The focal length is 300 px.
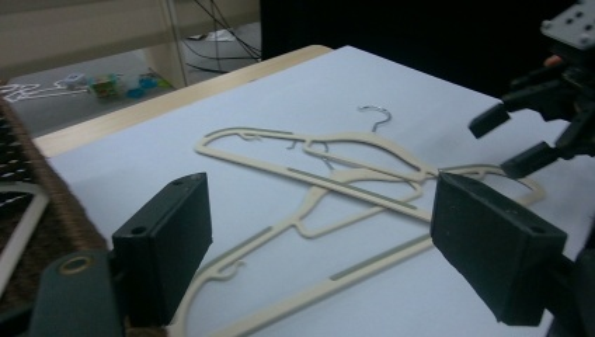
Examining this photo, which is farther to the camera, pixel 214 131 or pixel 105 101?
pixel 105 101

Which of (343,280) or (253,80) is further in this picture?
(253,80)

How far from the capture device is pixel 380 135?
1.402ft

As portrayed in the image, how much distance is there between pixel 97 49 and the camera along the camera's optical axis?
135.5cm

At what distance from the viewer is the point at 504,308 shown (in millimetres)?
69

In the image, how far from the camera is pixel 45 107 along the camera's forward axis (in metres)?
1.61

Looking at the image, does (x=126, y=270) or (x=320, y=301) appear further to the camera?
(x=320, y=301)

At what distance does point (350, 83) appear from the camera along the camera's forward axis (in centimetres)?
54.2

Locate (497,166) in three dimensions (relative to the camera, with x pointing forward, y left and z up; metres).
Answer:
(0.381, -0.254, 0.001)

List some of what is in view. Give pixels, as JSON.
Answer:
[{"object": "hangers", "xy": [330, 174]}]

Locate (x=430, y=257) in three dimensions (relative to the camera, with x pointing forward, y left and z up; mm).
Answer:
(282, -125, -84)

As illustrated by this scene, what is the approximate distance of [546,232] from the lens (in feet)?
0.21

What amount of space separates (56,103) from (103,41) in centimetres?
57.1

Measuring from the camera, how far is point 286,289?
0.26 meters

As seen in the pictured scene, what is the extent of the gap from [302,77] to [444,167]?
296 millimetres

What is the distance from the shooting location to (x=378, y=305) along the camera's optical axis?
0.25 metres

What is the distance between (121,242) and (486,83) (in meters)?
1.03

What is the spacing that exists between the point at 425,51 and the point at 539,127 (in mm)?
613
